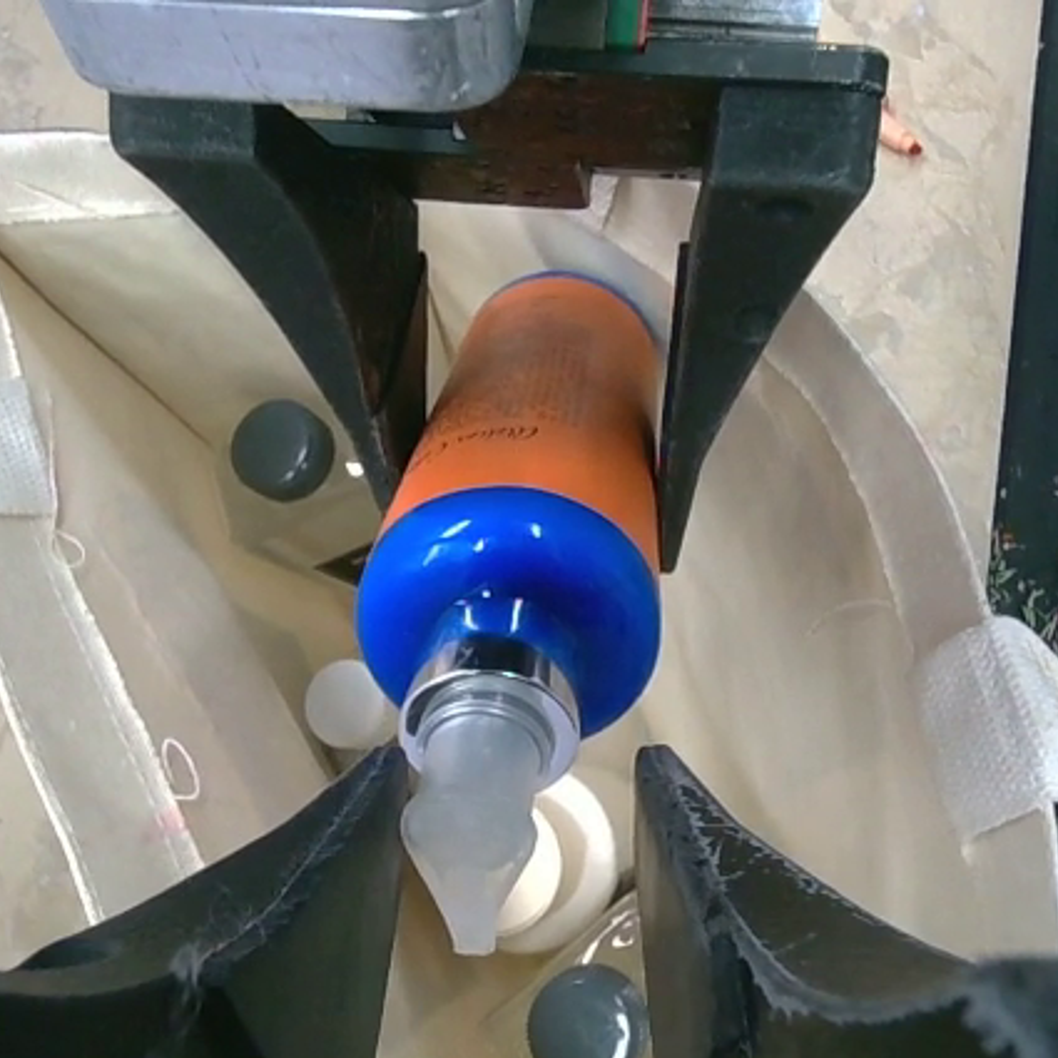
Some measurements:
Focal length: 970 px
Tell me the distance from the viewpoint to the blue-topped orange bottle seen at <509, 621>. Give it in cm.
16.0 cm
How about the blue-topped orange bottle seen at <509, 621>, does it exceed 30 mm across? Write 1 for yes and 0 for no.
1
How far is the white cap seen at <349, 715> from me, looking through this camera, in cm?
33.4 cm
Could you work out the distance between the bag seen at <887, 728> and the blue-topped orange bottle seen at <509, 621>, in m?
0.118 m
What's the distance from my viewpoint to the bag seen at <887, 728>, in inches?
9.3 in
